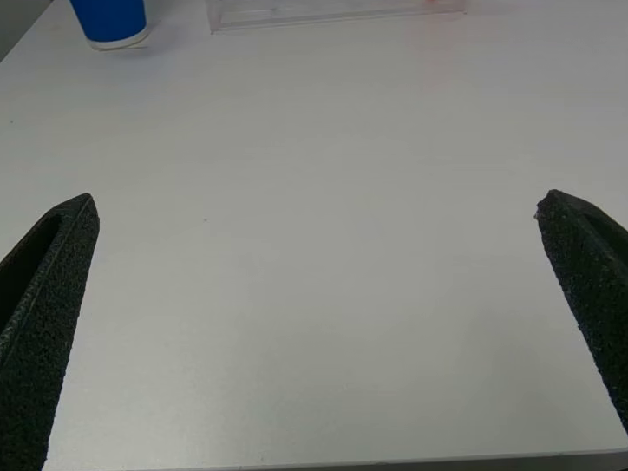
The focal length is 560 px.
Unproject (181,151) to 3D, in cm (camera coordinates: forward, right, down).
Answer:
(37.8, -9.1, -5.8)

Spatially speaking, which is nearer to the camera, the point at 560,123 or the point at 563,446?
the point at 563,446

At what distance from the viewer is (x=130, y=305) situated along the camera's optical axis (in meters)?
0.281

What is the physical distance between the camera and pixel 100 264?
303 millimetres

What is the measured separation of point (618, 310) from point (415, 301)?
17.9 centimetres

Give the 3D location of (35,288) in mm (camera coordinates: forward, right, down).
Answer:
(89, -45, 9)

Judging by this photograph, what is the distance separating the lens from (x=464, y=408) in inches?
9.15

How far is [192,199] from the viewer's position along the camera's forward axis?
1.112 feet

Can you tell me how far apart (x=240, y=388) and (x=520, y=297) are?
0.454 feet

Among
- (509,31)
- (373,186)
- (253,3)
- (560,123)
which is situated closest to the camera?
(373,186)

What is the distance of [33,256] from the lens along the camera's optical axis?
96mm

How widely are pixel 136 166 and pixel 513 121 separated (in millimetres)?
255

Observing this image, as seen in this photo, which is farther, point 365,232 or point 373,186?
point 373,186

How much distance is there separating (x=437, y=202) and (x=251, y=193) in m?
0.110

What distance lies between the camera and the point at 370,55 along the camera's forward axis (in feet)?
1.529

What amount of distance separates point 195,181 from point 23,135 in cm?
15.7

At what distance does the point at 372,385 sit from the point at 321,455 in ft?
0.124

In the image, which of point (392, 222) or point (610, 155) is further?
point (610, 155)

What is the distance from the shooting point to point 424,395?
9.36 inches

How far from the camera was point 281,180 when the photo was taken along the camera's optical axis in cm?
34.9

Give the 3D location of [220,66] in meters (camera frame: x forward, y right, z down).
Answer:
(0.471, -0.080, -0.144)

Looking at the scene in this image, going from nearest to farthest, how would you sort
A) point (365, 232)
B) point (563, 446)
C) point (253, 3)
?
point (563, 446) < point (365, 232) < point (253, 3)

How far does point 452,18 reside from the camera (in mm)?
514
